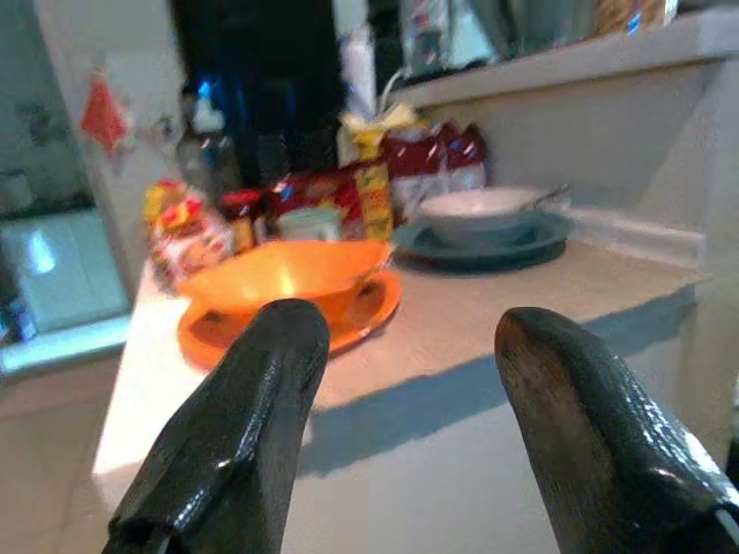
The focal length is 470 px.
**How much extra depth does pixel x=253, y=146 have over the orange bowl at x=288, y=275 (cm)? Round it. Reply in plain English.**
Taking the orange bowl at x=288, y=275 as the reference, pixel x=253, y=146 is farther away by 32 cm.

